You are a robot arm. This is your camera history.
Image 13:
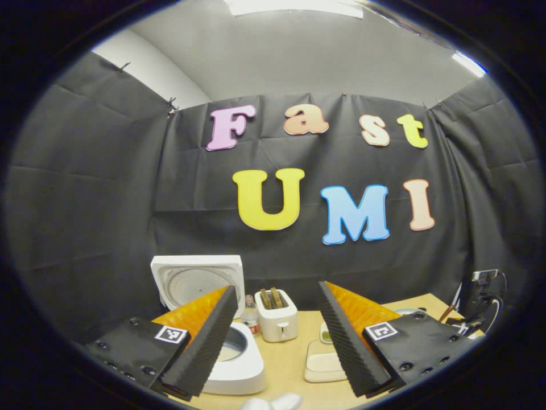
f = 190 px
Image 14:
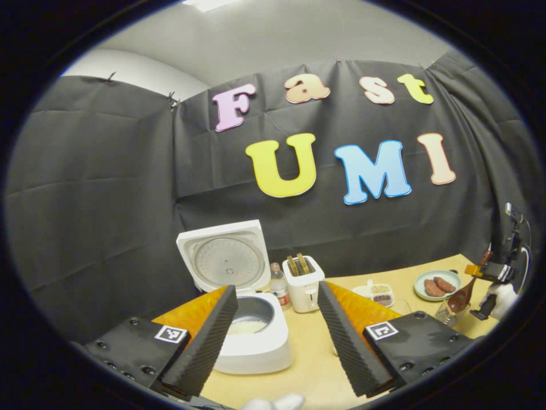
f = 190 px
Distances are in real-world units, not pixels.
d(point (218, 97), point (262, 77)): 33.8 centimetres.
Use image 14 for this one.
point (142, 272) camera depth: 74.4 centimetres.
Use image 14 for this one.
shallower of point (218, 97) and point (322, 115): Point (322, 115).
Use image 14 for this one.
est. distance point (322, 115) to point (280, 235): 75.6 centimetres.
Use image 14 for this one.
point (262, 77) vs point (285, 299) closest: Point (285, 299).
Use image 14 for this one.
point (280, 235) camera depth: 94.2 centimetres.
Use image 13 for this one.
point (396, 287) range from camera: 74.6 centimetres.
